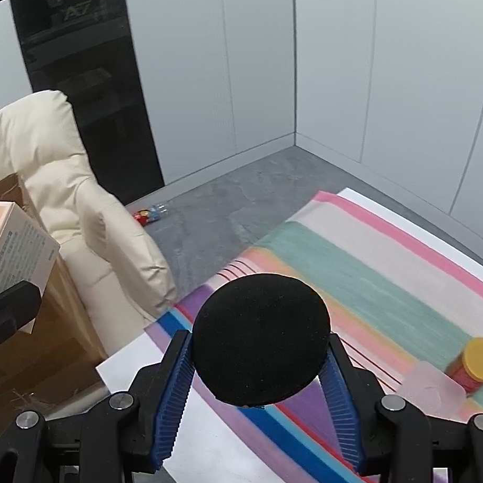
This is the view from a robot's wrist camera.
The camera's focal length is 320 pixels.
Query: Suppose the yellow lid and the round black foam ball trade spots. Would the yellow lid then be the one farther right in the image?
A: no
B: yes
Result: A
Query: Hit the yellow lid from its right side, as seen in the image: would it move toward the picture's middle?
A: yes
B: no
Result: A
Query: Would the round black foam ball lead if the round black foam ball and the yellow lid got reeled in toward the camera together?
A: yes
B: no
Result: A
